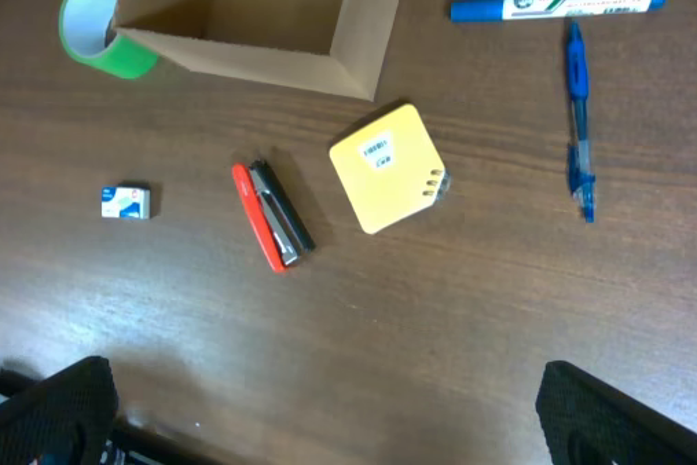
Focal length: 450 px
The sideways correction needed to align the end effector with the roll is 8.1 in left.
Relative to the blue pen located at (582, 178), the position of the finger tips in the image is lower.
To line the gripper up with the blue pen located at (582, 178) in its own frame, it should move 7.0 in right and 1.3 in down.
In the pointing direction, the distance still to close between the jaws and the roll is 14.8 in.
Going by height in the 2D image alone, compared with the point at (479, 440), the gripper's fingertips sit higher.
